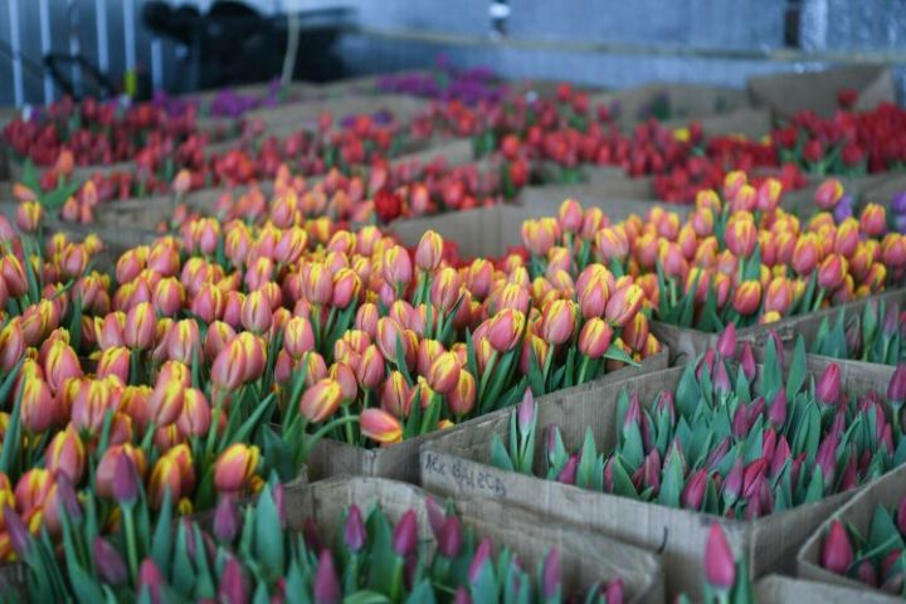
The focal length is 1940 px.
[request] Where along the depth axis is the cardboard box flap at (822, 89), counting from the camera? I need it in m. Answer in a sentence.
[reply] The estimated depth of the cardboard box flap at (822, 89) from the camera is 4.92 m.
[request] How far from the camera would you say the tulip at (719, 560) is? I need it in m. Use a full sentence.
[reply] The camera's distance to the tulip at (719, 560) comes out to 1.60 m.
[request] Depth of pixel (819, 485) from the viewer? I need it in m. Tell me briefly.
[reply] Pixel (819, 485) lies at roughly 1.88 m from the camera.
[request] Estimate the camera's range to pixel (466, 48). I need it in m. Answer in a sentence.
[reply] As far as I can tell, pixel (466, 48) is 6.85 m from the camera.
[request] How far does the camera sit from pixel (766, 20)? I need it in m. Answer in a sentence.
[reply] From where the picture was taken, pixel (766, 20) is about 5.48 m away.
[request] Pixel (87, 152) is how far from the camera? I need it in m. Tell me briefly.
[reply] Measured from the camera, pixel (87, 152) is 3.75 m away.
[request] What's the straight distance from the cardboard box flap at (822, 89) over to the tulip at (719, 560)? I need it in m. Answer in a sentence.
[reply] The 3D distance between the cardboard box flap at (822, 89) and the tulip at (719, 560) comes to 3.48 m.
